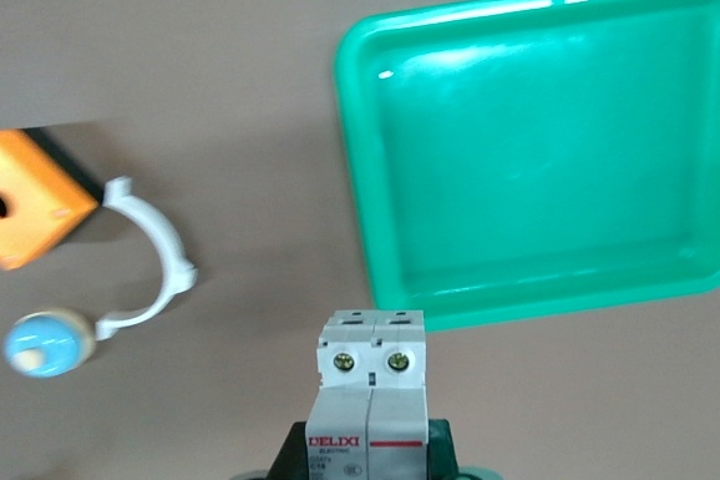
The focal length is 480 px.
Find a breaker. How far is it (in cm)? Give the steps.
Location: (366, 435)
Opposite edges: (307, 437), (427, 437)
Apparent size = 427 - 307 = 120 px
True size: about 3.5 cm
Depth = focal length * true size / apparent size = 480 * 3.5 / 120 = 14.0 cm
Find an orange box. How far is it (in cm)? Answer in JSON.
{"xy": [42, 202], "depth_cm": 35.0}
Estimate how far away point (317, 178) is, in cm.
41.4
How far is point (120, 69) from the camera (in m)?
0.376
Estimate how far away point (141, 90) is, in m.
0.383
